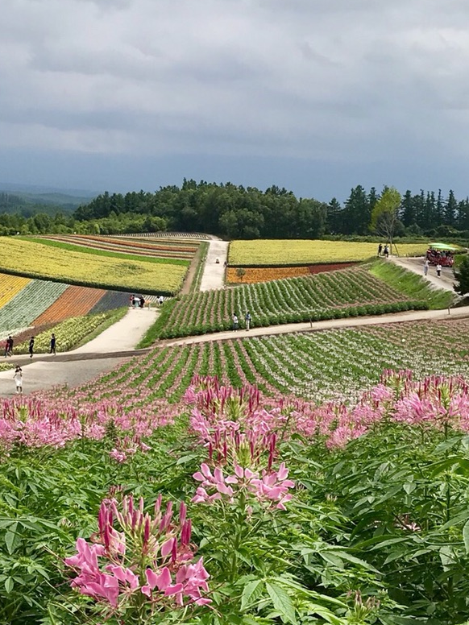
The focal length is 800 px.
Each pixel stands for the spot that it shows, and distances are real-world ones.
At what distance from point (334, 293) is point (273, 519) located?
228 feet

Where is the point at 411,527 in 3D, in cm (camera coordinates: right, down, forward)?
(139, 173, 651)

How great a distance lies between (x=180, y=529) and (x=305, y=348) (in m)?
45.1

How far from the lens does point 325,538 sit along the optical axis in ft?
24.8

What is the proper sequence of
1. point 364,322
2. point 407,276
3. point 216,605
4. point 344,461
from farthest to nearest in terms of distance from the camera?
1. point 407,276
2. point 364,322
3. point 344,461
4. point 216,605

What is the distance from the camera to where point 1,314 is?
231 feet

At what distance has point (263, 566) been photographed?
14.6 feet

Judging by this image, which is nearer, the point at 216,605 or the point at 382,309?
the point at 216,605

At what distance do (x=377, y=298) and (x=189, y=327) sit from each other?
741 inches

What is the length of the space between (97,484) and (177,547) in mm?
5623

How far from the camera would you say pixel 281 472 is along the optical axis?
439cm

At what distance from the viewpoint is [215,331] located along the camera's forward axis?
60.2m

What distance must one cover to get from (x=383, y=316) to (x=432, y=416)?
57982mm

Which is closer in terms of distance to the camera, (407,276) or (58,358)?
(58,358)

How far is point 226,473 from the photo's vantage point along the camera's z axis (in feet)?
14.2

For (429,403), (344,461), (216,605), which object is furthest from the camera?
(344,461)

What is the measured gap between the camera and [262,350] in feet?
157

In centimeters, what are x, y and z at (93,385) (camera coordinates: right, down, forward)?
(-627, 328, 3455)

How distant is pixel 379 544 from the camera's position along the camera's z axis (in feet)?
19.6

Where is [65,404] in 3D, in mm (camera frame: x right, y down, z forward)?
(-3088, 1708, 14238)

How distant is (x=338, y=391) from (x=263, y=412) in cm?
2223

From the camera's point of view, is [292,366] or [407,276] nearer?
[292,366]

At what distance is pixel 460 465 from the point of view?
619 cm
